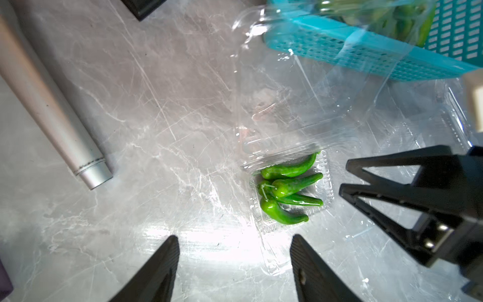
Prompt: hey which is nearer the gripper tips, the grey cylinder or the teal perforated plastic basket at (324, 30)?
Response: the teal perforated plastic basket

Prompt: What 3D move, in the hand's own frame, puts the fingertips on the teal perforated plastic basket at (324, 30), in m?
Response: right by 0.08 m, up by 0.11 m, forward by 0.12 m

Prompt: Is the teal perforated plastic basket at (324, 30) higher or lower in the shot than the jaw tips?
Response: higher

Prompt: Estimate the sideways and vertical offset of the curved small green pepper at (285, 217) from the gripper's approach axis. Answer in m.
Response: right by 0.07 m, down by 0.10 m

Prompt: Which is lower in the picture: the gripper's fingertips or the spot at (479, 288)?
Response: the spot at (479, 288)

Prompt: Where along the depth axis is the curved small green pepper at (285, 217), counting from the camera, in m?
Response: around 0.24 m

